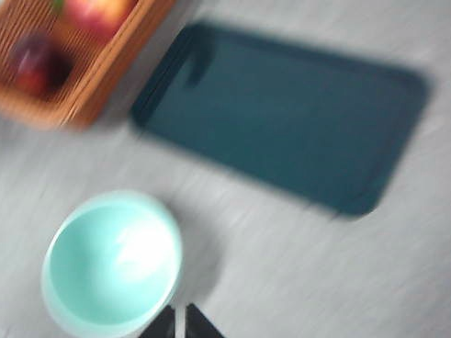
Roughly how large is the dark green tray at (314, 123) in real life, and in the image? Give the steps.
Real span: about 26.8 cm
Opposite edges: (165, 55), (400, 152)
Apparent span = sqrt((400 - 165)^2 + (152 - 55)^2) = 254 px
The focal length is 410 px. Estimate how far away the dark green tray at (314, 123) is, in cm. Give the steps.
Depth = focal length * real span / apparent span = 410 * 26.8 / 254 = 43.3 cm
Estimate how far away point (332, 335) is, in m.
0.328
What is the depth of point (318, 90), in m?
0.405
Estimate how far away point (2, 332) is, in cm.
41.0
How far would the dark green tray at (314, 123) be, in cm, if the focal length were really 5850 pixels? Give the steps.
Depth = focal length * real span / apparent span = 5850 * 26.8 / 254 = 617.2 cm
